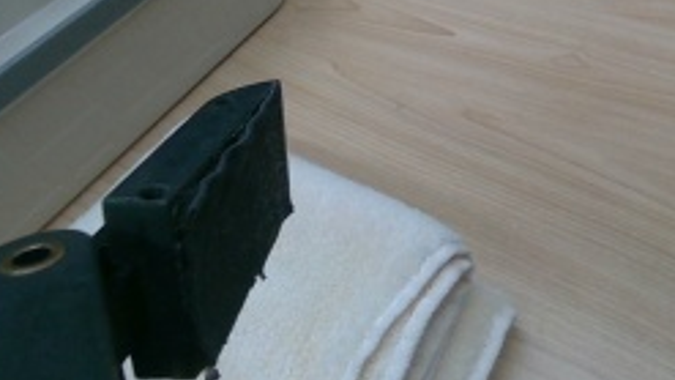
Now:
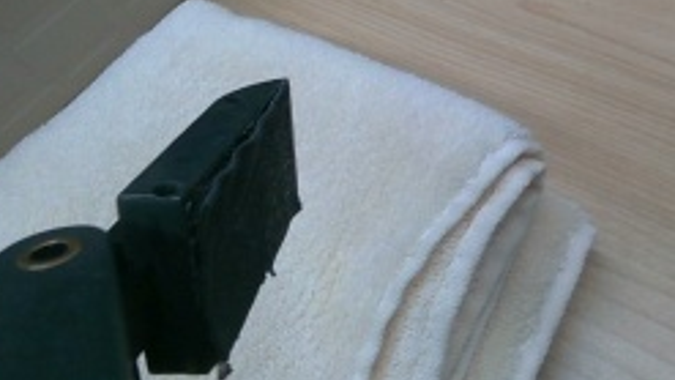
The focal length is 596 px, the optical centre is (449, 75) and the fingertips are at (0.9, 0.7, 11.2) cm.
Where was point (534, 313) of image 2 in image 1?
out of view
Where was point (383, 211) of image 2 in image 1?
[347, 303]
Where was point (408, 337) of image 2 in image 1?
out of view
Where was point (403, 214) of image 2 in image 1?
[362, 305]
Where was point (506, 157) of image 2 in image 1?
[441, 259]
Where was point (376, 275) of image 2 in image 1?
[340, 354]
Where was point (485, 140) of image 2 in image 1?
[424, 246]
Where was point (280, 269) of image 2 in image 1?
[264, 349]
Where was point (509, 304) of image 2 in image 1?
[444, 375]
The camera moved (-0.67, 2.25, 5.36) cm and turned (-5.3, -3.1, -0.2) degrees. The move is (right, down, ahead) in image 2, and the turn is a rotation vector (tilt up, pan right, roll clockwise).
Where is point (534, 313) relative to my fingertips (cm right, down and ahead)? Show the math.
In image 1: out of view, so can't triangulate
Estimated depth ≈ 15.7 cm
Right of the camera = (x - centre x) * depth / focal length = (534 - 449) * 15.7 / 596 = 2.2 cm
Down from the camera = (y - centre y) * depth / focal length = (313 - 75) * 15.7 / 596 = 6.3 cm
Offset = (right, down, depth) - fingertips = (2.2, 6.3, 15.7) - (0.9, 0.7, 11.2) = (1.3, 5.6, 4.5) cm
Would closing now pinch that exact spot? no
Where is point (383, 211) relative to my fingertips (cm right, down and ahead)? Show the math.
In image 1: (347, 303)
Lens distortion: small
Corrected for the turn = (347, 303) rotated by (5.3, 3.1, 0.2) degrees = (382, 240)
Disparity in y = 240 - 211 = 29 px
Pixels from centre = 240 - 75 = 165 px
Depth = (focal length * move down - pixels from centre * move ahead) / disparity = (596 * 2.25 - 165 * 5.36) / 29 = (1341 - 884.4) / 29 = 456.6 / 29 = 15.7 cm
Right of the camera = (x - centre x) * depth / focal length = (383 - 449) * 15.7 / 596 = -1.7 cm
Down from the camera = (y - centre y) * depth / focal length = (211 - 75) * 15.7 / 596 = 3.6 cm
Offset = (right, down, depth) - fingertips = (-1.7, 3.6, 15.7) - (0.9, 0.7, 11.2) = (-2.6, 2.9, 4.5) cm
Would closing now pinch that exact spot? no
